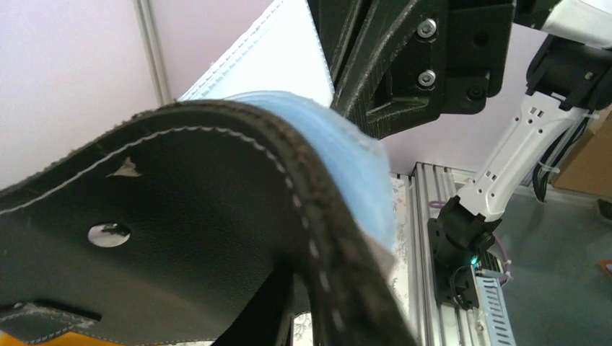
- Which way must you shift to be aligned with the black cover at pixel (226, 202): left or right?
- Left
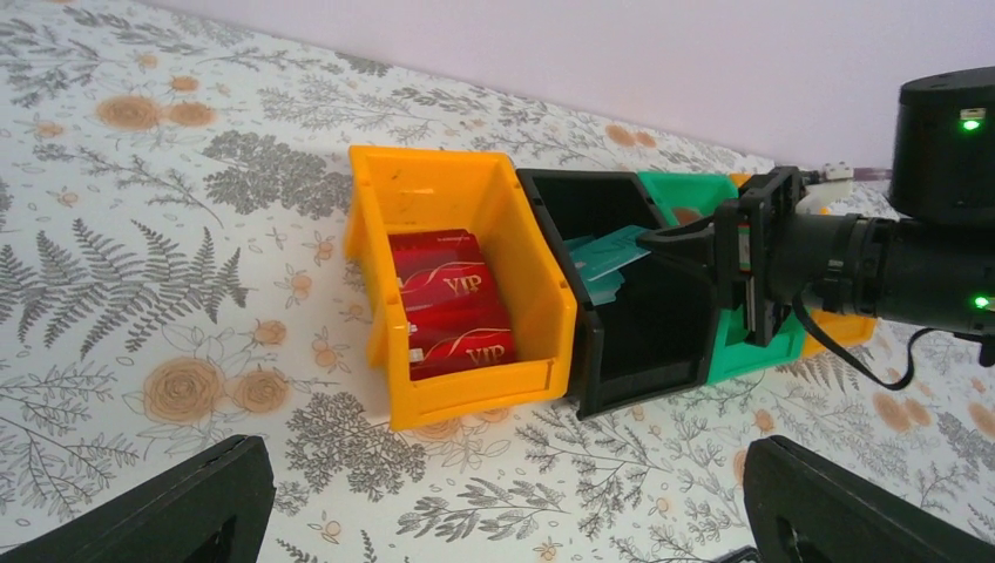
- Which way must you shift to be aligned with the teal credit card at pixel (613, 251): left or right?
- Right
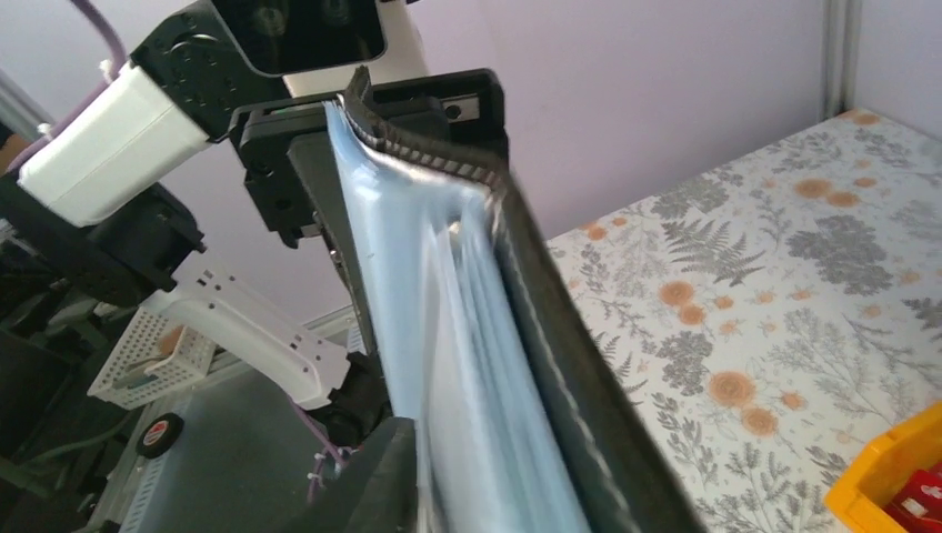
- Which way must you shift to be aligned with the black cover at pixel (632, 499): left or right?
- Right
